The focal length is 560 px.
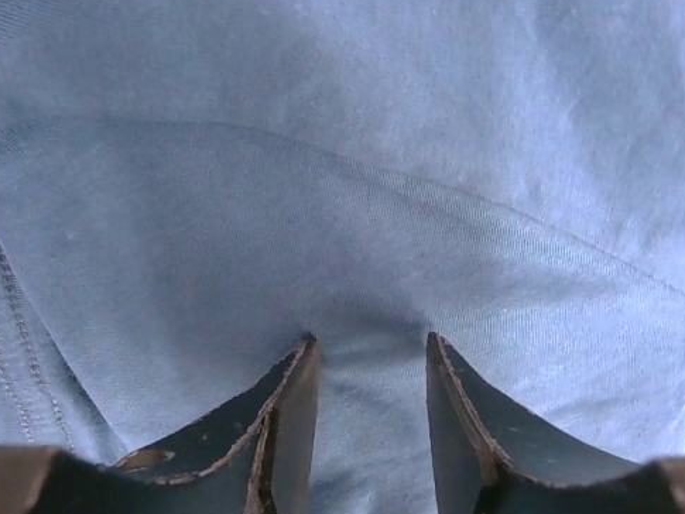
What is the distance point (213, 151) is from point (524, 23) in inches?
2.98

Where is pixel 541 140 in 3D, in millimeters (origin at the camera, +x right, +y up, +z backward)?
(48, 28, -131)

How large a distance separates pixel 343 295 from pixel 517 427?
6.0 cm

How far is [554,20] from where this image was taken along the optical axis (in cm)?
12.5

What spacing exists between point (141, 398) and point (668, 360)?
0.497ft

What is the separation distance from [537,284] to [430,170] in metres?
0.043

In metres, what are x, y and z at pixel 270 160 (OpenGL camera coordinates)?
(-0.016, 0.022, -0.127)

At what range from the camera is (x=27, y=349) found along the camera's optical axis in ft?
0.434

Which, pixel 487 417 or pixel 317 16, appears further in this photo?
pixel 317 16

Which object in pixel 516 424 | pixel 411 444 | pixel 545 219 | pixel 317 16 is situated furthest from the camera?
pixel 411 444

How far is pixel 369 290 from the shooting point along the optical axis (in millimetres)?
135

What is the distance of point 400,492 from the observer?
0.159m

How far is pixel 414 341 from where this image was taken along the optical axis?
14.5cm

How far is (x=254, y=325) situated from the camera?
0.452 feet

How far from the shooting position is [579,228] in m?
0.139

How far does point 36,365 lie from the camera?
134 millimetres

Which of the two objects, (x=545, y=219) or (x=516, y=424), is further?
(x=545, y=219)

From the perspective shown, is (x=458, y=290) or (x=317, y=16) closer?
(x=317, y=16)

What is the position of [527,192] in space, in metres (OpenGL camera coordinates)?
(0.045, 0.016, -0.134)

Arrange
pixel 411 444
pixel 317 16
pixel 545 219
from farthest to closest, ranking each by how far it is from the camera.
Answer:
pixel 411 444 > pixel 545 219 > pixel 317 16

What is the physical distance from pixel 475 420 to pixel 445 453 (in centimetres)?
2.3

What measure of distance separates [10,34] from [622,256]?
14.9 cm

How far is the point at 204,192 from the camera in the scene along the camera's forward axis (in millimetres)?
126
